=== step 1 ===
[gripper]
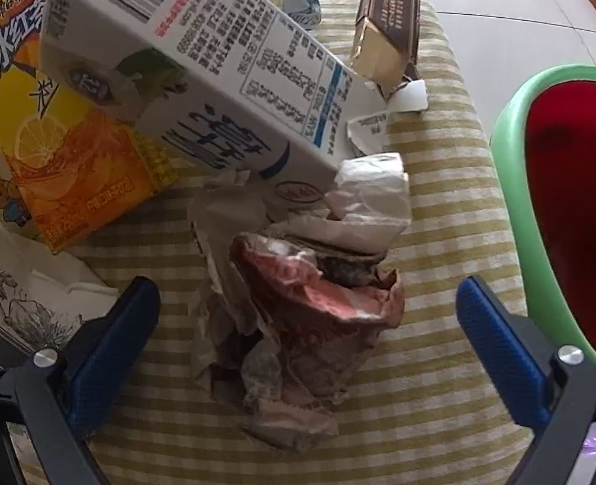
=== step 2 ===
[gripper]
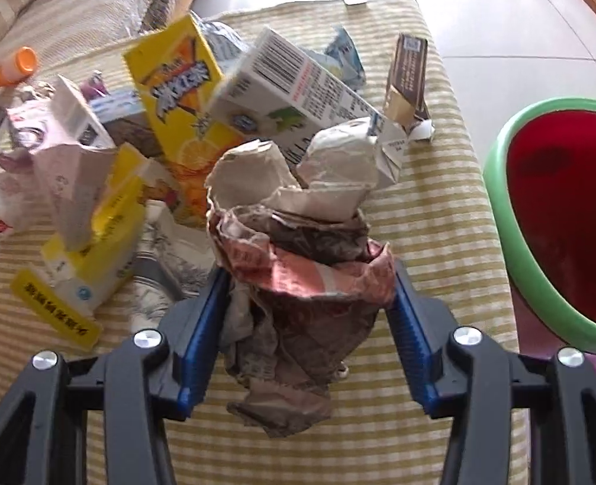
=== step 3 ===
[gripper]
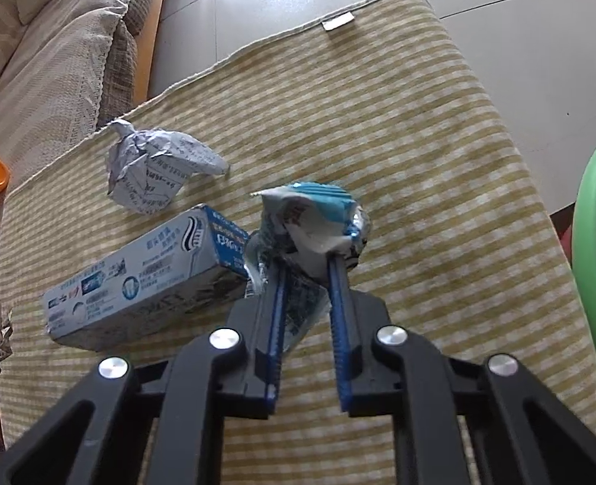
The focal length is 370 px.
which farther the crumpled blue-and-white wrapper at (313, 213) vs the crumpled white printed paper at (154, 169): crumpled white printed paper
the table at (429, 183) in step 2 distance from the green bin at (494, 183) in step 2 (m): 0.056
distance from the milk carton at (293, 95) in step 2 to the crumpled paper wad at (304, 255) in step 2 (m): 0.109
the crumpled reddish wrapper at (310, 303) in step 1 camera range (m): 0.086
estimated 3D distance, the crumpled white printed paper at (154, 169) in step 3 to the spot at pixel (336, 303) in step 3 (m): 0.162
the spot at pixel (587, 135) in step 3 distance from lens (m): 0.525
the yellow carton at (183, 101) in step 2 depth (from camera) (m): 0.209
